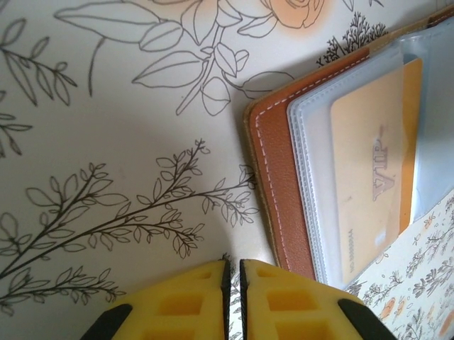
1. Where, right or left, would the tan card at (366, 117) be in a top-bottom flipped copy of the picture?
Right.
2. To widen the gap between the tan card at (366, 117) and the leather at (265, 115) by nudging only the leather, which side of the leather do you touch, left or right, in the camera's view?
Right.
